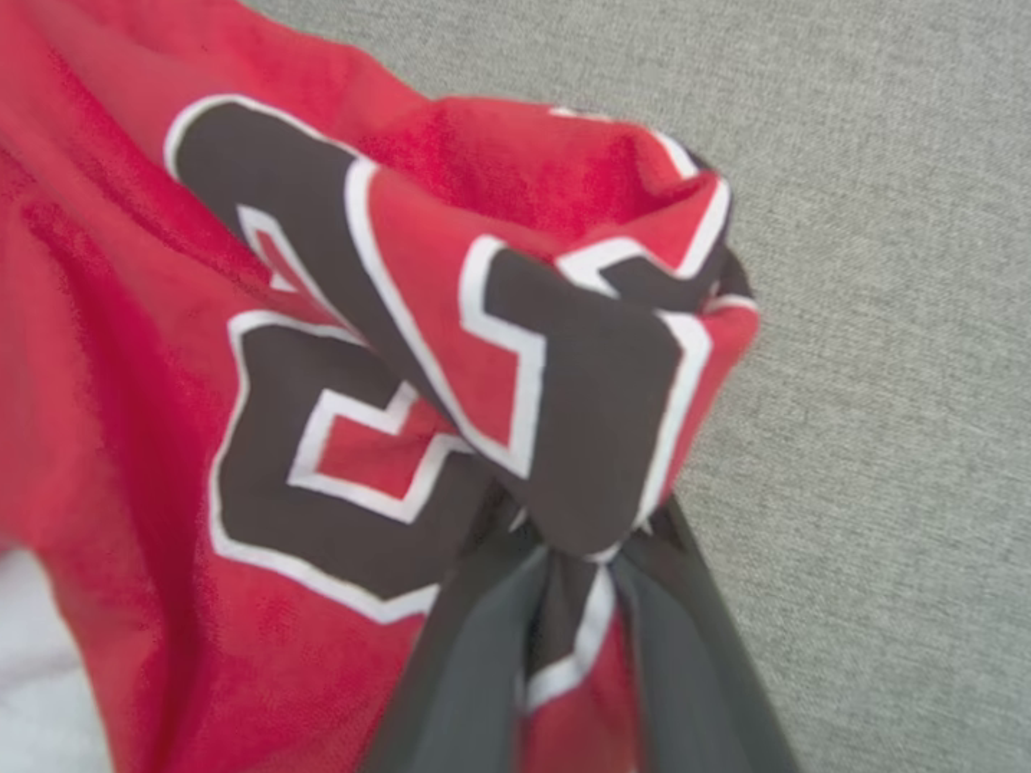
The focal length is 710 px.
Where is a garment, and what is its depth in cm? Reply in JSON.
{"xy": [225, 318], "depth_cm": 10.7}
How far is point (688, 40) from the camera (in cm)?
17.9
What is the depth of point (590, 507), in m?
0.07
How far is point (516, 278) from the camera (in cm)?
6.8
